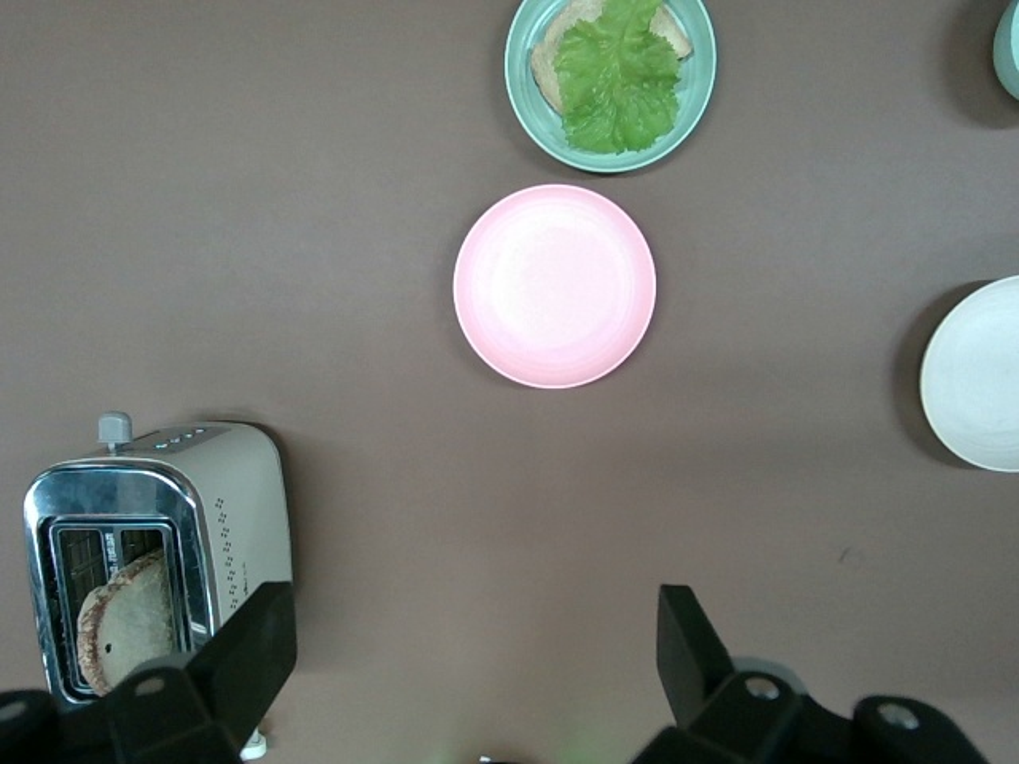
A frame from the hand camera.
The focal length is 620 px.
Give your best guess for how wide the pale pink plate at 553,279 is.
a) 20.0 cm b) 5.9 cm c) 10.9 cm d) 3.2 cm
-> a
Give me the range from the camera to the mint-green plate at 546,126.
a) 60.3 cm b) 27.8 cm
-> a
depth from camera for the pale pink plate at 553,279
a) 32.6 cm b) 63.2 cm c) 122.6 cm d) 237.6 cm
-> b
